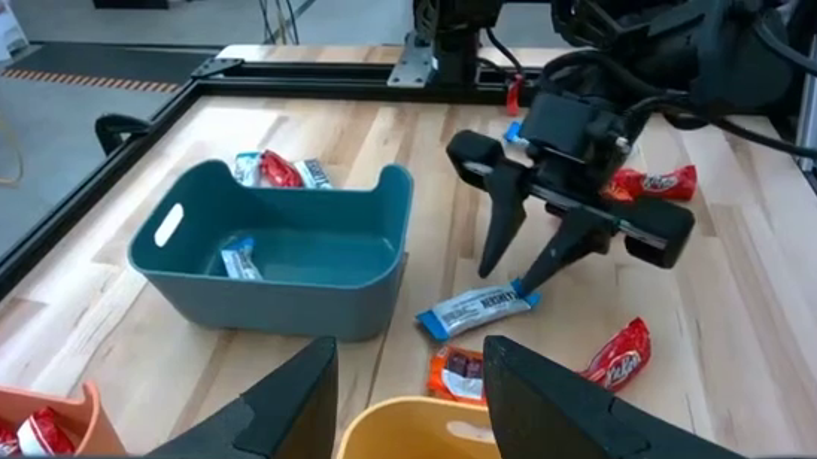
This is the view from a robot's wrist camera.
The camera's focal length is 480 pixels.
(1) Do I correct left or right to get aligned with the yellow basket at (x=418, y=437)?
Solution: right
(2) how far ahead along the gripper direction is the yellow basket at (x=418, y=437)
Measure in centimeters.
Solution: ~12.1 centimeters
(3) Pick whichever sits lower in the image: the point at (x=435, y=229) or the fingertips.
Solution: the fingertips
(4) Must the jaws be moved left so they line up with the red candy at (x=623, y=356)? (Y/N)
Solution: N
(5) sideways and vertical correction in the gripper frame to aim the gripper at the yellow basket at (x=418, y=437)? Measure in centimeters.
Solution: 1.7 centimeters right, 12.0 centimeters down
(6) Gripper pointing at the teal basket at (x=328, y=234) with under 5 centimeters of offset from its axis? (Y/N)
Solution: N
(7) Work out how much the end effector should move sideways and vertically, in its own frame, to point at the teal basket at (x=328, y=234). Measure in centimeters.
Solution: 4.8 centimeters left, 6.7 centimeters down
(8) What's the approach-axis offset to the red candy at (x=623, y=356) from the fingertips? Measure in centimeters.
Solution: ~18.7 centimeters
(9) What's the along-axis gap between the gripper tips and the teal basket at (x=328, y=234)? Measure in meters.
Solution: ~0.339 meters
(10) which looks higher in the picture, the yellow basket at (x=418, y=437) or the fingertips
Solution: the fingertips
